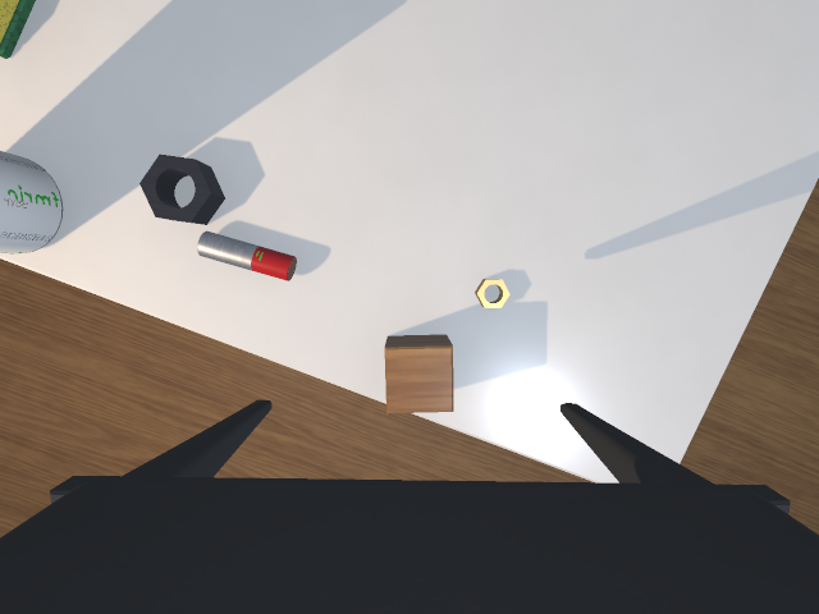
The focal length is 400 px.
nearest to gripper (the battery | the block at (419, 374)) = block
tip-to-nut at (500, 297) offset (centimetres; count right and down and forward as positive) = (4.8, -3.3, 8.5)
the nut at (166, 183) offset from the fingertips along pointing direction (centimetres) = 7.8
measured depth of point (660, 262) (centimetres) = 23.0
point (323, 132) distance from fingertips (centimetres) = 16.1
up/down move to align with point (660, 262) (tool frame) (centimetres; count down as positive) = -5.2
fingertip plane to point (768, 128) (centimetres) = 9.5
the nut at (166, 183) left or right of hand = left
